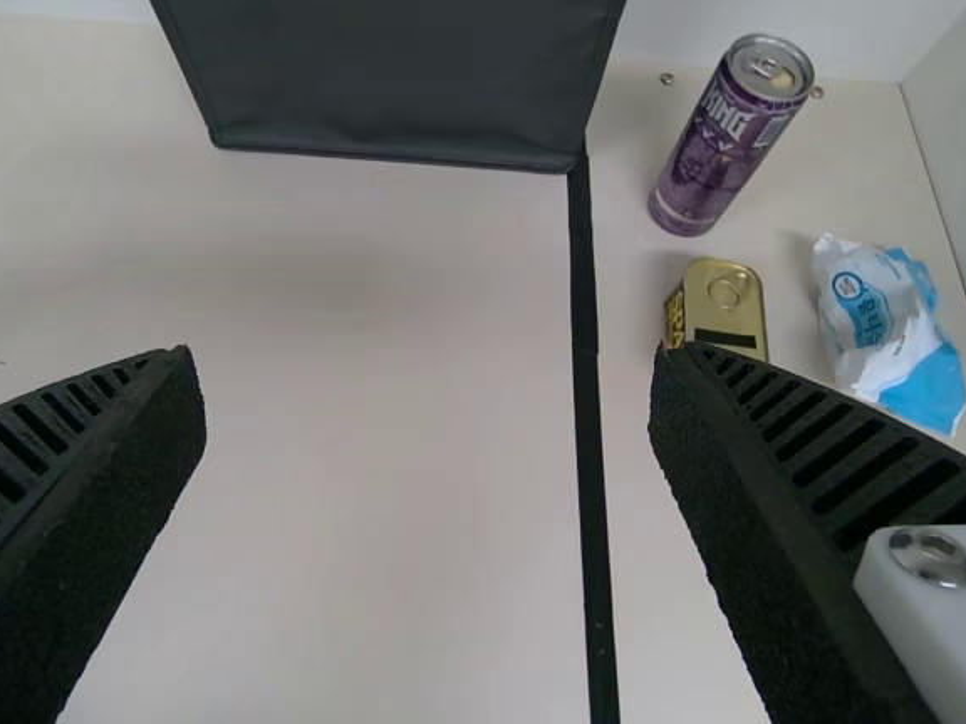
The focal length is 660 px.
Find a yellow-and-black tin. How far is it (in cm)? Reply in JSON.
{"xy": [720, 307], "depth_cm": 44.7}
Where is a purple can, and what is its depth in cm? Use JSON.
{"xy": [720, 146], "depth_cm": 42.8}
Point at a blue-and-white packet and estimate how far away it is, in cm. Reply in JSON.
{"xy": [889, 329], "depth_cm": 43.6}
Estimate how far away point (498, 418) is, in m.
0.448
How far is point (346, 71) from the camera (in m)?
0.456
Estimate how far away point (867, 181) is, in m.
0.565
